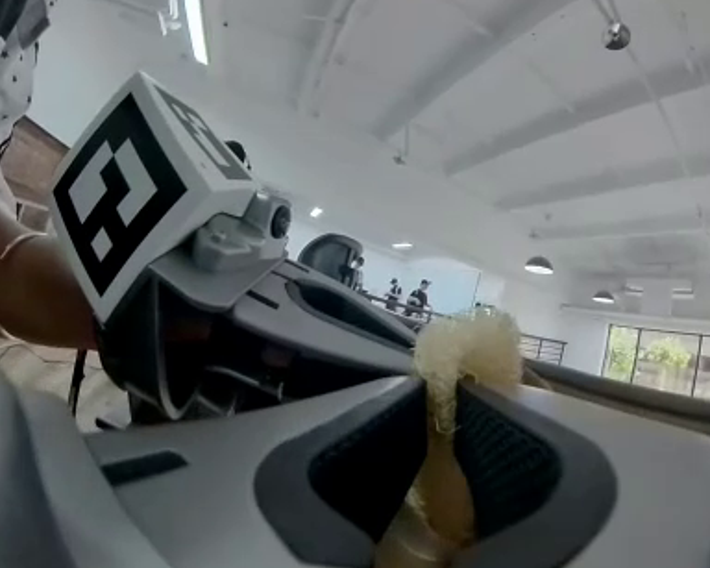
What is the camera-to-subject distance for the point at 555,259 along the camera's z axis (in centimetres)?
563.7

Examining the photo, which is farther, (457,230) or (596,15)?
(457,230)

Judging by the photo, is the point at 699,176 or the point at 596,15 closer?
the point at 596,15

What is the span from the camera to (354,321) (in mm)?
171

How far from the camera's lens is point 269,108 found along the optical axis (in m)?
4.462

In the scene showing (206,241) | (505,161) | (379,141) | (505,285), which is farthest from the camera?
(505,285)

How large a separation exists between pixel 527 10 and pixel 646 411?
3.088m

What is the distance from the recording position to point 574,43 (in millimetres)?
1520

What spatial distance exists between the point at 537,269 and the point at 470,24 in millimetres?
3875

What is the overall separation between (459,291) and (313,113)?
4.681 metres

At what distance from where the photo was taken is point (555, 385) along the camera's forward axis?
407mm

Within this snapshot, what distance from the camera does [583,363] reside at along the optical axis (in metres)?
5.816

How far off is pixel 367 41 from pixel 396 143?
82.67 inches

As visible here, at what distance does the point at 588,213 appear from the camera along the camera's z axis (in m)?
4.039

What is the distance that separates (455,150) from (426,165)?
0.771 meters

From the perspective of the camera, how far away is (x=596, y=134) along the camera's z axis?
94.48 inches

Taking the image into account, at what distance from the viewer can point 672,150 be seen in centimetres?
184.5

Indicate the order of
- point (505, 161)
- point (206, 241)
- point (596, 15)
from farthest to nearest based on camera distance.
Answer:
point (505, 161)
point (596, 15)
point (206, 241)

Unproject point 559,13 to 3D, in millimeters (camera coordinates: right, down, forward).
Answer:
(1505, -2214, 1212)

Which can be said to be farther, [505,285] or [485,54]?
[505,285]

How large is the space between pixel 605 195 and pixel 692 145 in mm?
1707

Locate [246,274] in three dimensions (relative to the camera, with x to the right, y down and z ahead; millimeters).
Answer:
(-48, -3, 127)

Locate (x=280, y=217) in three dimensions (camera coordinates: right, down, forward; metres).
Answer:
(-0.042, -0.035, 0.154)
